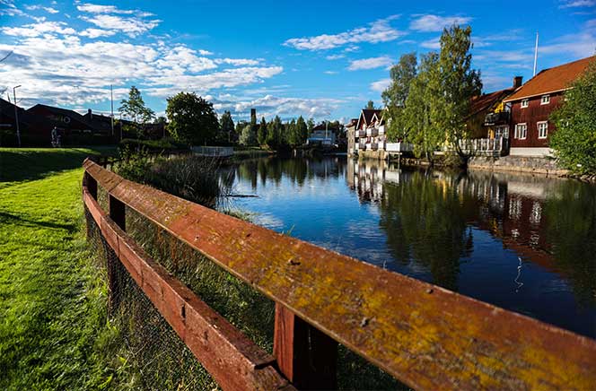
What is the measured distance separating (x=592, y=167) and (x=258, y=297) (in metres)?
28.3

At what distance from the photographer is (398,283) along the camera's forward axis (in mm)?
850

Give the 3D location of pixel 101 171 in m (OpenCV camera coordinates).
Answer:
(-2.12, -0.26, 4.25)

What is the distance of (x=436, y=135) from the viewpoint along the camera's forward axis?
129 feet

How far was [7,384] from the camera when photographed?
108 inches

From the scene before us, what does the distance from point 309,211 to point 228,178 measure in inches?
164

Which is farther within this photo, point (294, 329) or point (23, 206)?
point (23, 206)

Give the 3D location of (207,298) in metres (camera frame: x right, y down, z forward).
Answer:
(-1.10, 1.25, 4.80)

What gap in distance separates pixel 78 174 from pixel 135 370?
17765 mm

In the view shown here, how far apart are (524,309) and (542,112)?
35691 mm

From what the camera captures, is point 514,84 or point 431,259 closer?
point 431,259

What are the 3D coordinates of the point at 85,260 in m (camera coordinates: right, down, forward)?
(-2.88, 0.88, 5.34)

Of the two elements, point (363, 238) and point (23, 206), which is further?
point (363, 238)

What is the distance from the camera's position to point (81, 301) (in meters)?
4.06

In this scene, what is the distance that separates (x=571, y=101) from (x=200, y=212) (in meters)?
33.4

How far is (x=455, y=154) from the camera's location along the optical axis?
41.2 meters

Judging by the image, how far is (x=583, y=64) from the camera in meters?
35.6

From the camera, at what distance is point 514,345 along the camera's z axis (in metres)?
0.65

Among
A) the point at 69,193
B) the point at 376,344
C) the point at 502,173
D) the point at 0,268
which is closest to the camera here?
the point at 376,344

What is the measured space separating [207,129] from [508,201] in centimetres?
4246

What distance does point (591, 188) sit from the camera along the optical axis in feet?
72.2

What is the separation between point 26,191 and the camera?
1220 cm

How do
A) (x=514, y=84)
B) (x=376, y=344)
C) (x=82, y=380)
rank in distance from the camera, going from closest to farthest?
(x=376, y=344) → (x=82, y=380) → (x=514, y=84)
